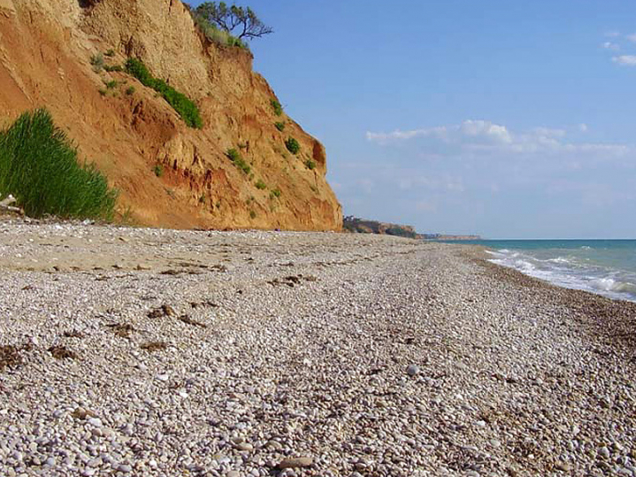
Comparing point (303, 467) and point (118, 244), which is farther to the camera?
point (118, 244)

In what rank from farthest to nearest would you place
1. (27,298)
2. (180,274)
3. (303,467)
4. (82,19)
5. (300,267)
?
(82,19) → (300,267) → (180,274) → (27,298) → (303,467)

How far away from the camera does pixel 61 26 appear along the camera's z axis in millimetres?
24873

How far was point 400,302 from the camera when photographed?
9057 mm

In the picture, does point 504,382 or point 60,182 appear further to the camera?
point 60,182

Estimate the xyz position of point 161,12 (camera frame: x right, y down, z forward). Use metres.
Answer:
(-8.52, -12.27, 31.08)

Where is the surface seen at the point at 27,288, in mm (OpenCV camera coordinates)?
(-3528, 603, 6882)

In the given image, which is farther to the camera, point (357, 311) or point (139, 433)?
point (357, 311)

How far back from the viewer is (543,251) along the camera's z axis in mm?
56048

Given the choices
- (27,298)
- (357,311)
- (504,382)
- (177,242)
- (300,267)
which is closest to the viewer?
(504,382)

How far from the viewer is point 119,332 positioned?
5341mm

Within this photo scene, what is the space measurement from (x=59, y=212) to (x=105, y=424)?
15114mm

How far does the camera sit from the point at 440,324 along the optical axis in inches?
293

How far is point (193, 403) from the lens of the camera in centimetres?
396

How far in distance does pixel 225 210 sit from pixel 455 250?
46.1 feet

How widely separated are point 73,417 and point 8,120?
18.7 metres

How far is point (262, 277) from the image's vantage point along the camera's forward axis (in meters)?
10.2

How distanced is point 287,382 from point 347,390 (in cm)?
49

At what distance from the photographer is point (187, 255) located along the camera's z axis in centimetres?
1304

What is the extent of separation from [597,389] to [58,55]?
970 inches

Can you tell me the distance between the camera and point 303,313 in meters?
7.51

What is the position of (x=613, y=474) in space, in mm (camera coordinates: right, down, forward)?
(1795, 1437, 3583)

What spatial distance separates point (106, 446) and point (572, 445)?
2971mm
